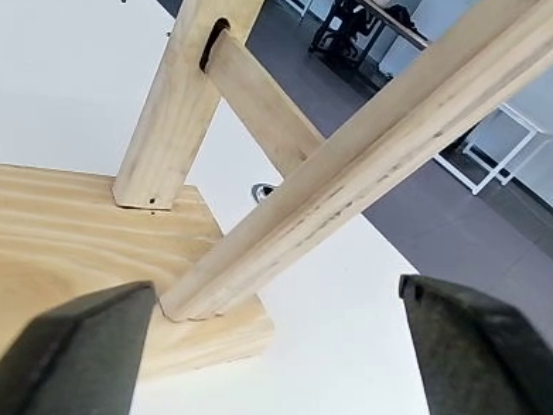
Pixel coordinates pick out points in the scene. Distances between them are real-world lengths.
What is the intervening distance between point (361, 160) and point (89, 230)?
155 mm

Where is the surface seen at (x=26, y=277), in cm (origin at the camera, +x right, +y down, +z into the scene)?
(-10.9, 3.1, 19.0)

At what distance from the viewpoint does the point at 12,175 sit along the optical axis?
0.232 metres

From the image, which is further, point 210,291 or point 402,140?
point 210,291

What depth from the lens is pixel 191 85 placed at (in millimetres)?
225

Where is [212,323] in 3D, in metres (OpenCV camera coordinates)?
(-0.034, 0.062, 0.224)

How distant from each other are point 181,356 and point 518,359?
18.0 cm

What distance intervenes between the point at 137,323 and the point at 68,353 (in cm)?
2.8

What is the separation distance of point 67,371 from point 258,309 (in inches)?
7.22

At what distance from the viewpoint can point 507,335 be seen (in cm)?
6.4

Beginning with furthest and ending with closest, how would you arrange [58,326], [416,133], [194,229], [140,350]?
[194,229], [416,133], [140,350], [58,326]

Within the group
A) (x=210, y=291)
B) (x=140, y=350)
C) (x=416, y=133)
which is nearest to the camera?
(x=140, y=350)

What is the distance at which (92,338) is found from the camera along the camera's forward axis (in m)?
0.072

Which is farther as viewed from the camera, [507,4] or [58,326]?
[507,4]

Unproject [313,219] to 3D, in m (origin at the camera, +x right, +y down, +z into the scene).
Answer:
(0.014, 0.005, 0.165)

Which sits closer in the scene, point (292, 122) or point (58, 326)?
point (58, 326)

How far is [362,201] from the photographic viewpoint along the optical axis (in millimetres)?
158

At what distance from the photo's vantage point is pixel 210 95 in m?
0.233

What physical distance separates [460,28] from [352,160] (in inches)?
1.95

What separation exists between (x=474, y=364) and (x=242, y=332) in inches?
7.01

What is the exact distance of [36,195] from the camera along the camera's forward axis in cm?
23.0

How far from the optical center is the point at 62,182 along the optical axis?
247 mm

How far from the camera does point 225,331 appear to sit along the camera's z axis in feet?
0.739
